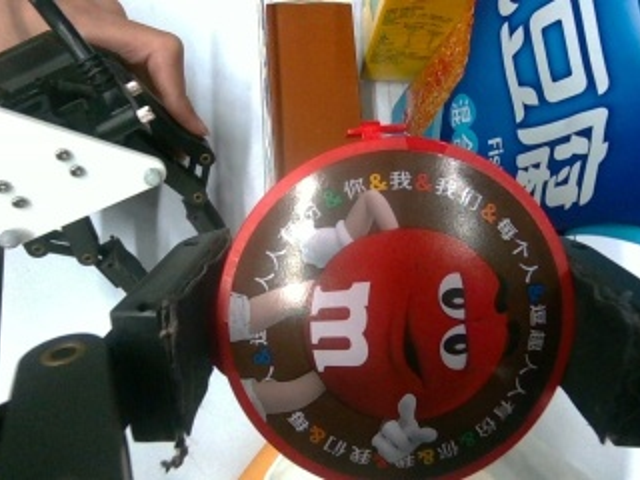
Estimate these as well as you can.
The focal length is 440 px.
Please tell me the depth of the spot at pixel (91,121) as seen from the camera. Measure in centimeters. around 17.3 centimeters
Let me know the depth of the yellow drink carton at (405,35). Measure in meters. around 0.243 meters
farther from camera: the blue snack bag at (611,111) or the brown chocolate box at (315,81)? the brown chocolate box
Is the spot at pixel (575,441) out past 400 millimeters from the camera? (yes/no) no
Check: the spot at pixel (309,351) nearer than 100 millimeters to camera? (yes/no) yes
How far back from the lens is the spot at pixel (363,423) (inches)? around 3.2 inches
